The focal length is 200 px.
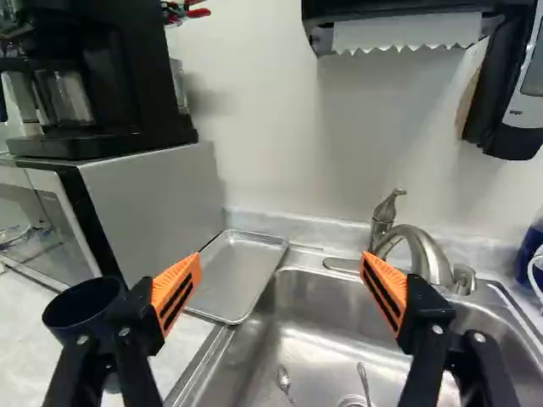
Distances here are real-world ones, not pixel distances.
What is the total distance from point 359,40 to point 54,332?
1.866ft

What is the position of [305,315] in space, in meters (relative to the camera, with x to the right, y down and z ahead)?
(0.078, 0.303, 0.592)

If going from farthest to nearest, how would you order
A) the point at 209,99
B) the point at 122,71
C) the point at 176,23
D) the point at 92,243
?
the point at 209,99
the point at 176,23
the point at 122,71
the point at 92,243

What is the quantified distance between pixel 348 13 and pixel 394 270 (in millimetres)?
359

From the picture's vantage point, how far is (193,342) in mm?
382

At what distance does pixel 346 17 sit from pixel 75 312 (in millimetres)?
588

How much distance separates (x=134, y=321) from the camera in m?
0.104

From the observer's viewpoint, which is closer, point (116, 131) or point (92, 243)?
point (92, 243)

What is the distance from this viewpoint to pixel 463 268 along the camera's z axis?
46.9 cm

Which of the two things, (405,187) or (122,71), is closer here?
(122,71)

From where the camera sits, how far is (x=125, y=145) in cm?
38.4

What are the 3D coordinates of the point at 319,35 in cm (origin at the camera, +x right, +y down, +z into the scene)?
(7.0, -30.7, 34.6)

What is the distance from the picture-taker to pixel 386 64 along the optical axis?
0.449 m

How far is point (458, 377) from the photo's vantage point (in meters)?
0.101

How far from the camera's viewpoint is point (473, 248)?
52.1cm

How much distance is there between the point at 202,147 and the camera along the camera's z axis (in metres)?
0.546

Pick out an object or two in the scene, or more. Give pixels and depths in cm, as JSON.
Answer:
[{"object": "faucet", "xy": [417, 246], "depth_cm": 31.8}, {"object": "black coffee machine", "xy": [93, 77], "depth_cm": 38.4}, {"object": "shallow metal tray", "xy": [237, 275], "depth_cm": 54.2}, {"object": "paper towel dispenser", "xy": [398, 26], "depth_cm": 28.1}]

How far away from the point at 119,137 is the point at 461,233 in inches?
32.69
